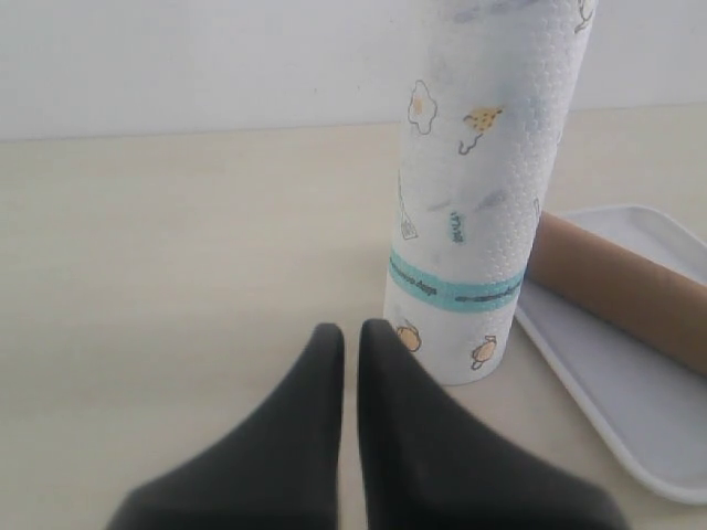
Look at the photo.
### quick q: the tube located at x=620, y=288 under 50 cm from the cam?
yes

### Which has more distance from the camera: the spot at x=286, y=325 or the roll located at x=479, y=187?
the spot at x=286, y=325

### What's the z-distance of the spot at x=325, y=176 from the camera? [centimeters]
57 cm

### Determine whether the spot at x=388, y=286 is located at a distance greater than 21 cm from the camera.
yes

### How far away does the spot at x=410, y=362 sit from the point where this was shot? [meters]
0.10 m

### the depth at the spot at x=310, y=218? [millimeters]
499 mm

